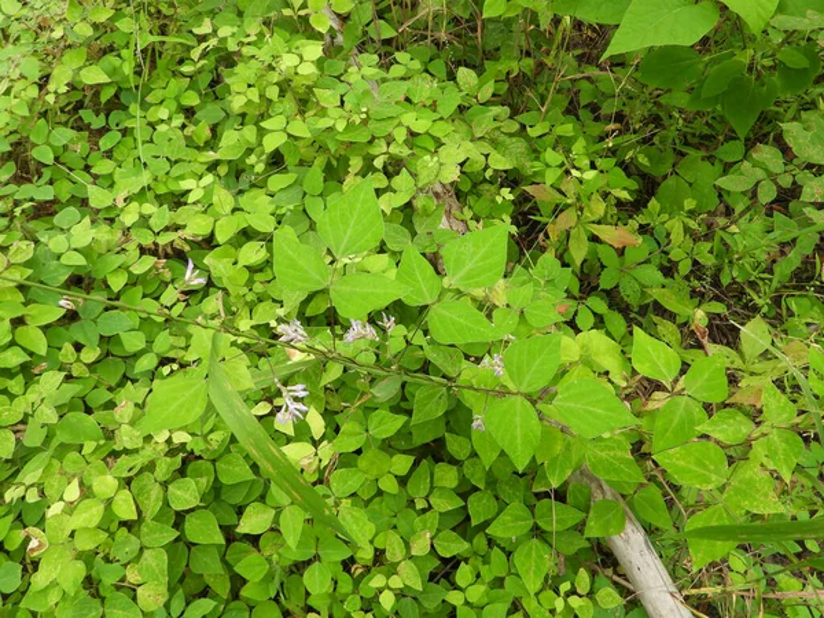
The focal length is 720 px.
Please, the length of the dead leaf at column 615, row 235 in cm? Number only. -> 5.2
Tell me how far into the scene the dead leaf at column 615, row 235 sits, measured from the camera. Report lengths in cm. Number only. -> 66.6
